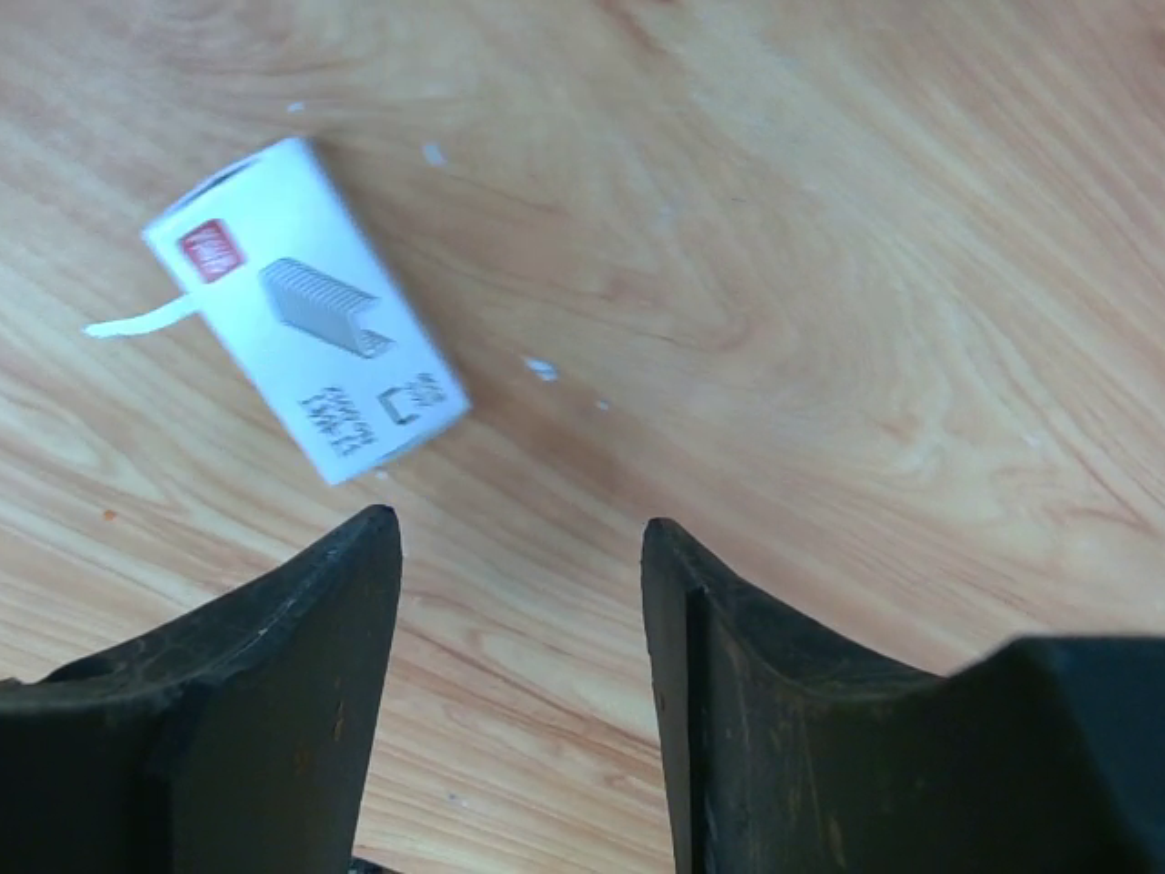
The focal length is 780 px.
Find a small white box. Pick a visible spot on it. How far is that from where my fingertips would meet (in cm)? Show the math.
Where the fingertips would meet: pixel (517, 527), depth ≈ 14.9 cm
Small white box: pixel (259, 244), depth ≈ 12.8 cm
Forward = object depth - fingertip depth = 12.8 - 14.9 = -2.1 cm
Right of the fingertips ≈ -4.2 cm
Down from the fingertips ≈ -4.9 cm
Straight-line distance = √(forward² + right² + down²) = √((-2.1)² + (-4.2)² + (-4.9)²) = 6.8 cm
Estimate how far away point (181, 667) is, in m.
0.075
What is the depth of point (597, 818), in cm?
21.2
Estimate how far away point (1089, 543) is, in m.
0.201
